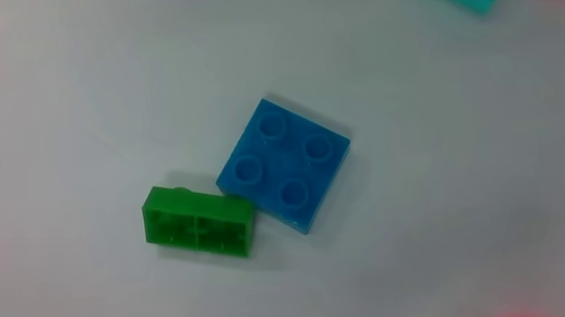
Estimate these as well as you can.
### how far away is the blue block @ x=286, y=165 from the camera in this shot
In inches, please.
Maybe 7.7 in.

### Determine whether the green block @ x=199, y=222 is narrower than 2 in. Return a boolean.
True

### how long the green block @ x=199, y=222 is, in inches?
1.3 in end to end.

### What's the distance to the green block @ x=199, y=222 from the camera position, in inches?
7.6 in.

